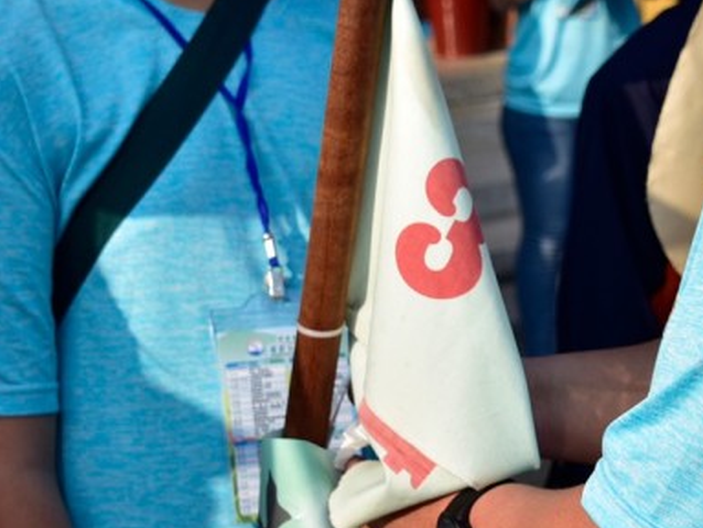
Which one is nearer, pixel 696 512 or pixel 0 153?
pixel 696 512

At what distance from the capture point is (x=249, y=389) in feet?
6.62

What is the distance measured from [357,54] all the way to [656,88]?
1.09 meters

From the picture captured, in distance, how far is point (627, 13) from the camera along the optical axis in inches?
249

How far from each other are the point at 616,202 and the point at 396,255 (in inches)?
39.6

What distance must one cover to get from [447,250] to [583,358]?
15.1 inches

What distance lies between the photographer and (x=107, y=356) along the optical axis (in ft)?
6.57

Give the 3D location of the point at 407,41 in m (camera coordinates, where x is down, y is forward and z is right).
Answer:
(-0.21, 1.74, 0.05)

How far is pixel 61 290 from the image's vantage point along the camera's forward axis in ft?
6.59

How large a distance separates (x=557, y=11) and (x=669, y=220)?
147 inches

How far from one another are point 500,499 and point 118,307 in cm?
55

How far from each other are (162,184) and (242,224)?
0.10 meters

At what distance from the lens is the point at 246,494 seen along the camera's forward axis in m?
2.03

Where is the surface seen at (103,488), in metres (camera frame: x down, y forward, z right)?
(0.24, 2.02, -0.26)

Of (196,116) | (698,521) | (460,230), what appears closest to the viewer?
(698,521)

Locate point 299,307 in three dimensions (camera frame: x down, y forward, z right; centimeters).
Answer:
(4, 195, -5)

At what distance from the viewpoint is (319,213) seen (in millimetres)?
1738

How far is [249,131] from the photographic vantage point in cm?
207

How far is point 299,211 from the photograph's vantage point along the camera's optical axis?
2081 mm

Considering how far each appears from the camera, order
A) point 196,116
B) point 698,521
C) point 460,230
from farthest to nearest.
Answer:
point 196,116 → point 460,230 → point 698,521

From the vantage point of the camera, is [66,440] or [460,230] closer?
[460,230]

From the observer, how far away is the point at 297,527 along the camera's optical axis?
70.7 inches

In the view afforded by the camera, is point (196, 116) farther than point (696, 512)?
Yes
